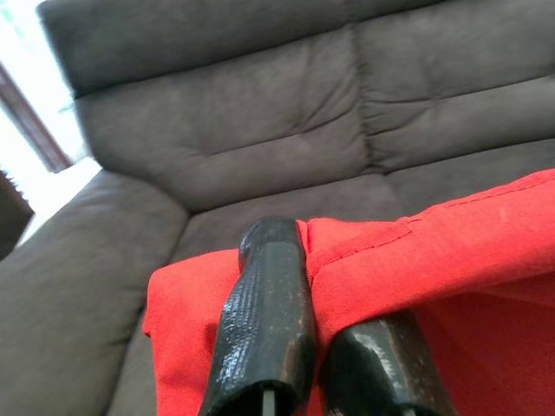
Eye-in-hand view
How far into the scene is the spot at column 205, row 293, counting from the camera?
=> 9.6 cm
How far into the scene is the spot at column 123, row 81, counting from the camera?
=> 80.0 cm
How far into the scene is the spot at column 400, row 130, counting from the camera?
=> 76.3 cm
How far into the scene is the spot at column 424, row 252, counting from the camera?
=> 6.0 cm
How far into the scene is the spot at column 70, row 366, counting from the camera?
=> 45.4 cm
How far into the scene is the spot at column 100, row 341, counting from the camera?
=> 49.6 cm
